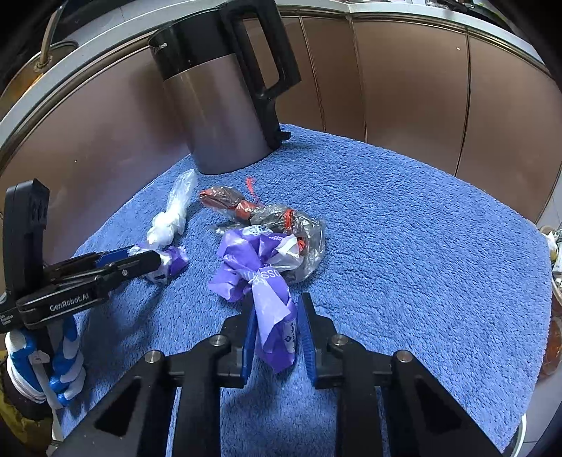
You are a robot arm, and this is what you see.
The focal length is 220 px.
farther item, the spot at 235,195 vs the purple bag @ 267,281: The spot at 235,195
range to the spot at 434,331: 0.104 m
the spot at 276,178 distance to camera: 0.247 m
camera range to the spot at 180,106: 0.224 m
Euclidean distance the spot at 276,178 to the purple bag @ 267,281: 0.166 m
